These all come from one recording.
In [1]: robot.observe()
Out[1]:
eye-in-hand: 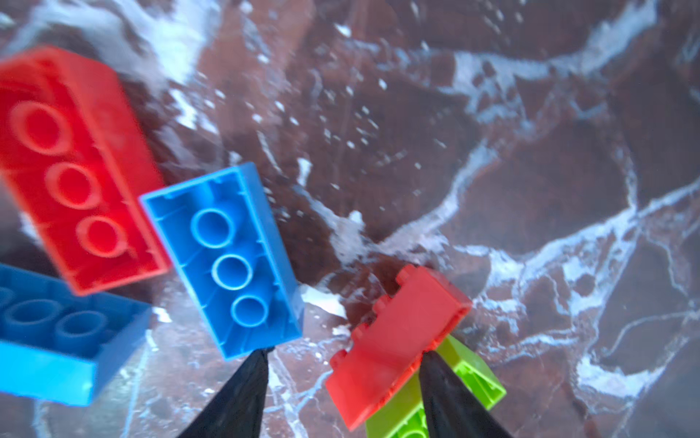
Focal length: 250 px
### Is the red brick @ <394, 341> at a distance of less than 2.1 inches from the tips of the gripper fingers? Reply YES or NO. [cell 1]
YES

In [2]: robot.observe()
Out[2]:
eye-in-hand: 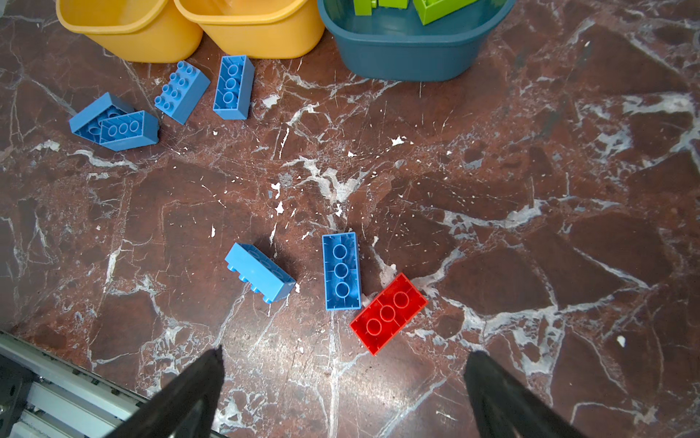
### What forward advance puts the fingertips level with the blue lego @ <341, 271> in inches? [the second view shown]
approximately 4.9 inches

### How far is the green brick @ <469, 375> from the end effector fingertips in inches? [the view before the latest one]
approximately 2.8 inches

